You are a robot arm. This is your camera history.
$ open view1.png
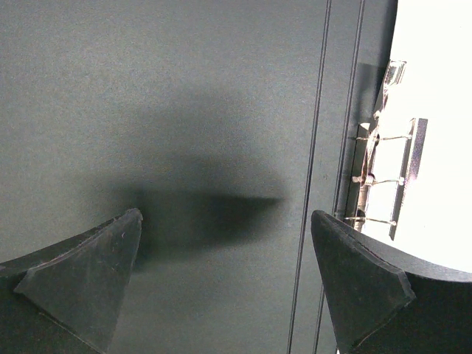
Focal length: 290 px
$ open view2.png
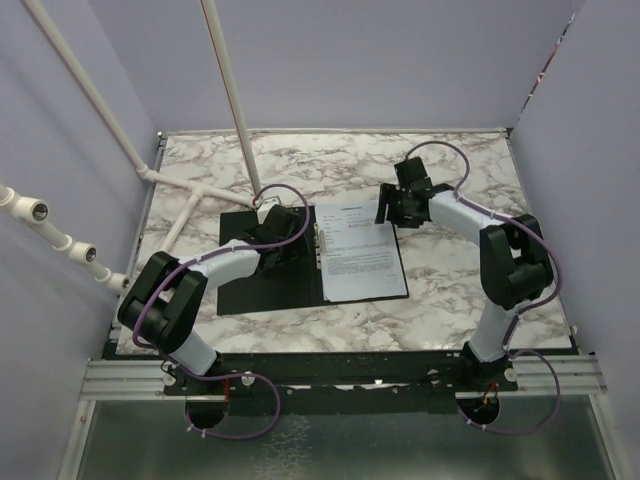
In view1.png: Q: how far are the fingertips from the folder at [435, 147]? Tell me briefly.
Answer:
From the end effector fingertips to the folder at [435, 147] it is 14.1 cm.
